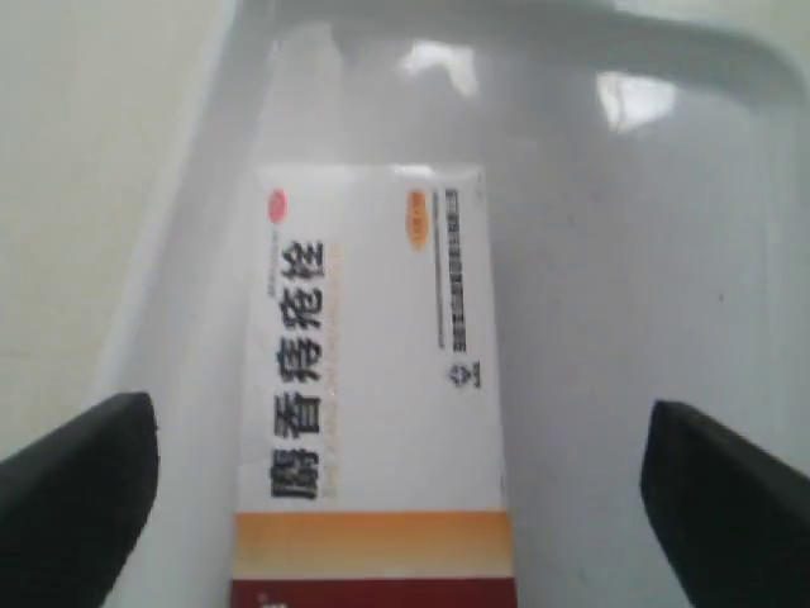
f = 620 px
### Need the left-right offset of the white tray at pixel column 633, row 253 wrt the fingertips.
right 2.6 inches

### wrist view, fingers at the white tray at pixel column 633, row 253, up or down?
up

